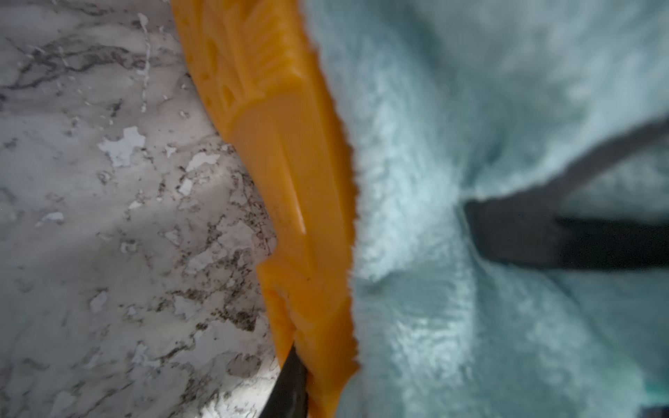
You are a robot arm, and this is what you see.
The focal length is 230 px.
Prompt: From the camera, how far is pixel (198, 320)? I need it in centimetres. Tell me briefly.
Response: The estimated depth of pixel (198, 320) from the camera is 10.5 centimetres.

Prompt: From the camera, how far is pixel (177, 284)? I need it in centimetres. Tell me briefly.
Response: The estimated depth of pixel (177, 284) from the camera is 10.2 centimetres.

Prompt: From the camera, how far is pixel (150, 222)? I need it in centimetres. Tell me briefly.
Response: The estimated depth of pixel (150, 222) from the camera is 9.8 centimetres.

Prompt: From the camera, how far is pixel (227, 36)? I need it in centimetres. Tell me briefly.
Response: The estimated depth of pixel (227, 36) from the camera is 6.2 centimetres.

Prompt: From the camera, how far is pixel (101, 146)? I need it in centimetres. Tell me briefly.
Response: The estimated depth of pixel (101, 146) from the camera is 9.2 centimetres.

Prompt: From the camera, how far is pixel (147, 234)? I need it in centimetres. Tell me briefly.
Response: The estimated depth of pixel (147, 234) from the camera is 9.8 centimetres.

